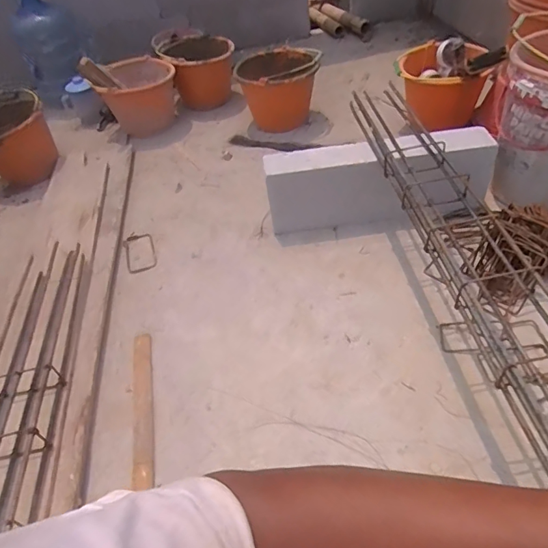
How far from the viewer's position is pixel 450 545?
225mm

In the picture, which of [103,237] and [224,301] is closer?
[224,301]

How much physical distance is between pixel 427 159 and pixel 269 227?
495mm

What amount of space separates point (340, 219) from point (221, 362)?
570mm

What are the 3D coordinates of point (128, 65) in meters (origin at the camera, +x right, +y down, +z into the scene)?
(-0.653, -0.937, 2.014)

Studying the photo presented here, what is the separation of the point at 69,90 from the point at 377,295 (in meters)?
1.654

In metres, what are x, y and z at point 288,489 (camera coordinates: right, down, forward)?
(0.008, 0.121, 0.252)

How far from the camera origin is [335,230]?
1.350 m

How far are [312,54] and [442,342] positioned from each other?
1295 millimetres

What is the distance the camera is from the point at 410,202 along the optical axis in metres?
0.998

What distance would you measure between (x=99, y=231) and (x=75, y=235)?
9.8cm

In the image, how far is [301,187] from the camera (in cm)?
123.8

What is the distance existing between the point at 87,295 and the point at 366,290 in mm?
734

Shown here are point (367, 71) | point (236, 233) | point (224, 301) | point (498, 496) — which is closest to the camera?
point (498, 496)

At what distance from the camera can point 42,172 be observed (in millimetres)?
1839

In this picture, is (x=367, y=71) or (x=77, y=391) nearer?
(x=77, y=391)

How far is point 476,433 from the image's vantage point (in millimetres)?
866

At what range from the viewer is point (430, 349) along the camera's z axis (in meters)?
0.994

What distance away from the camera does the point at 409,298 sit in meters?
1.104

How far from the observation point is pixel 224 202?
1481mm

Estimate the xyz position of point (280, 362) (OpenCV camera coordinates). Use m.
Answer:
(0.016, 0.200, 1.007)

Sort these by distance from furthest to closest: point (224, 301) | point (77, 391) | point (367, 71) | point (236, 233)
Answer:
point (367, 71) > point (236, 233) > point (224, 301) > point (77, 391)
